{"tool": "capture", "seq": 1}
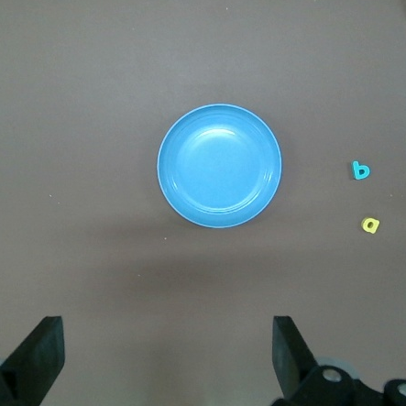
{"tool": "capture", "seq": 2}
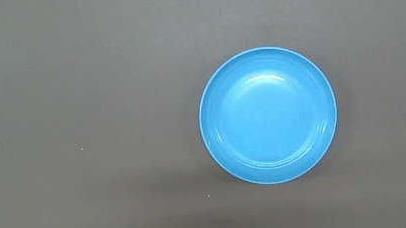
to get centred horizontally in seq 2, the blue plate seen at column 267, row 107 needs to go left.
